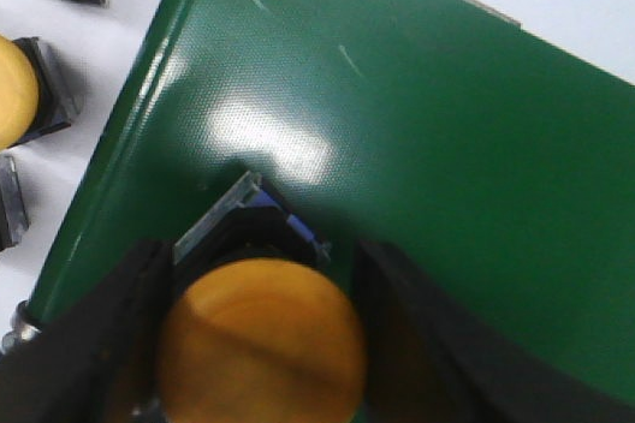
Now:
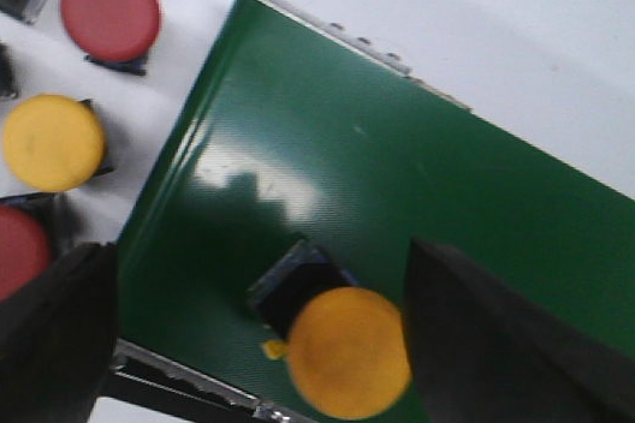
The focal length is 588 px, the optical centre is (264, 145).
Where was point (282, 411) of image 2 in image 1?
hidden
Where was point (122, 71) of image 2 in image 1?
[75, 0]
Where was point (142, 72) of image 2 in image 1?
[101, 1]
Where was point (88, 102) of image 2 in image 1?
[33, 41]
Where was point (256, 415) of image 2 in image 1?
hidden
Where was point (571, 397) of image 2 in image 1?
on the gripper
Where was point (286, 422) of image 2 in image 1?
hidden
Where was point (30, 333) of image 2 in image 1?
on the gripper
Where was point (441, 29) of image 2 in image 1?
out of view
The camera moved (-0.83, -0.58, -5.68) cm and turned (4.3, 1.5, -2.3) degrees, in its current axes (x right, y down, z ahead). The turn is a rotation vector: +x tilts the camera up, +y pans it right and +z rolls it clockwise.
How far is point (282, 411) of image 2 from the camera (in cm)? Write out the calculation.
Same point in image 1: hidden, so can't triangulate
Estimated depth: about 24.9 cm
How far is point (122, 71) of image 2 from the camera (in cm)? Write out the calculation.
Same point in image 1: (75, 0)
Lens distortion: small
With the camera's turn undone = (75, 0) rotated by (-4.3, -1.5, 2.3) degrees = (66, 37)
Disparity in x = 66 - 122 = -56 px
Pixels from centre = 66 - 264 = -198 px
Depth = (focal length * move right - pixels from centre * move ahead) / disparity = (588 * (-0.83) - (-198) * (-5.68)) / (-56) = (-488.04 - 1124.64) / (-56) = -1612.68 / (-56) = 28.8 cm
